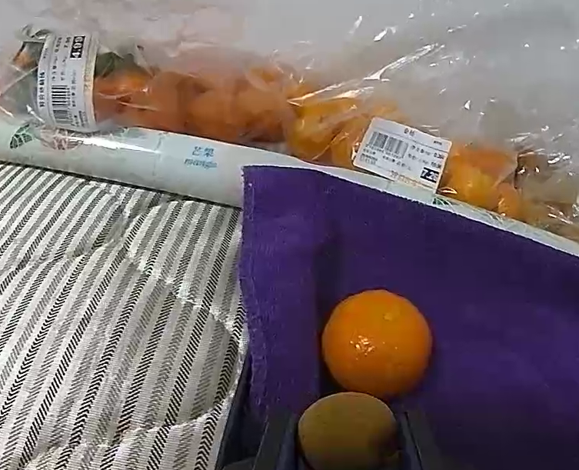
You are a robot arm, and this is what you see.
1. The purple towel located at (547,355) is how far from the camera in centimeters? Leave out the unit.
20
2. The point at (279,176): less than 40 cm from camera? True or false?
True
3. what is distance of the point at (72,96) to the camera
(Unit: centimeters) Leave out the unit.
22
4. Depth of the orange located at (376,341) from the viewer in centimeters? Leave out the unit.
16
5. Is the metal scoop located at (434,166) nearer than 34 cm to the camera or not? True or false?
Not in frame
